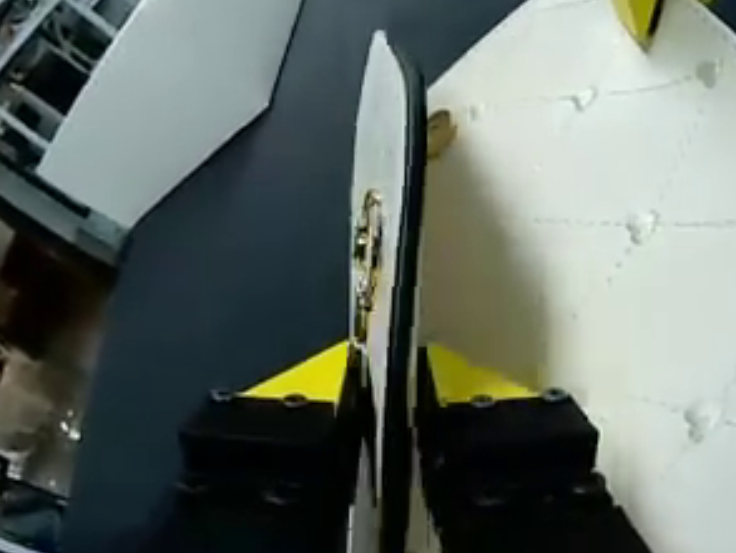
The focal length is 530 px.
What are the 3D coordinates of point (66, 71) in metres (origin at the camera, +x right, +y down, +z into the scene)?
(-2.288, -1.406, 3.304)

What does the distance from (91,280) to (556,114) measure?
4.082m

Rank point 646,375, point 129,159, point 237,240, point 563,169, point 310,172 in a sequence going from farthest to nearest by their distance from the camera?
point 129,159, point 237,240, point 310,172, point 563,169, point 646,375

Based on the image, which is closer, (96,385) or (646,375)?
(646,375)

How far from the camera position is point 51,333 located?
3861mm

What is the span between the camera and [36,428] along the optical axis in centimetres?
368.2

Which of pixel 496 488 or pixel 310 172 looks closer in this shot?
pixel 496 488

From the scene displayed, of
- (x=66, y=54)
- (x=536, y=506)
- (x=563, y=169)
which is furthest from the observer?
(x=66, y=54)

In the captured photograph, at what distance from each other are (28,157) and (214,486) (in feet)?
11.732

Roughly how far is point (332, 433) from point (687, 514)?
69 mm

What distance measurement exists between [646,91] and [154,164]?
52.1 centimetres

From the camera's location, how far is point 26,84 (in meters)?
3.028

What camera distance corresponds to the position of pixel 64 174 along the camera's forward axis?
568mm

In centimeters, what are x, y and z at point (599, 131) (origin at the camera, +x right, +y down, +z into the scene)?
(6.4, -3.8, 13.4)

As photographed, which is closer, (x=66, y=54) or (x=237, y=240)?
(x=237, y=240)

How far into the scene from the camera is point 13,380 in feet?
11.967

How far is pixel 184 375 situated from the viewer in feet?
1.163

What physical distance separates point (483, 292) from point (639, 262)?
0.052 metres

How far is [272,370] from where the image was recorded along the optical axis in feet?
0.927

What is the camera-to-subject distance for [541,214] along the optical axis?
14.5 cm

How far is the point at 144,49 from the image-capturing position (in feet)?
1.352

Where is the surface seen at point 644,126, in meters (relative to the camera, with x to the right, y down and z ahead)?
(0.072, -0.036, 0.121)

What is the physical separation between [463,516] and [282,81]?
0.466 metres
